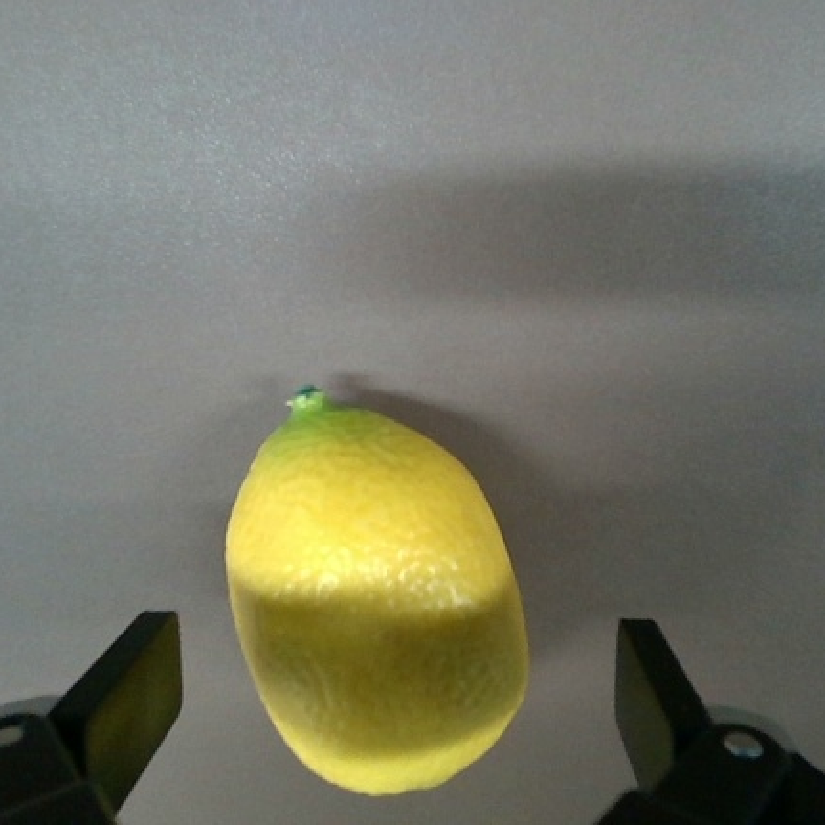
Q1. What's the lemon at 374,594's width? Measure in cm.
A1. 5.9cm

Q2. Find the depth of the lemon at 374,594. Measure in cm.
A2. 14.3cm

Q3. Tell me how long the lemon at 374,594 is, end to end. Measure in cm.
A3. 9.2cm

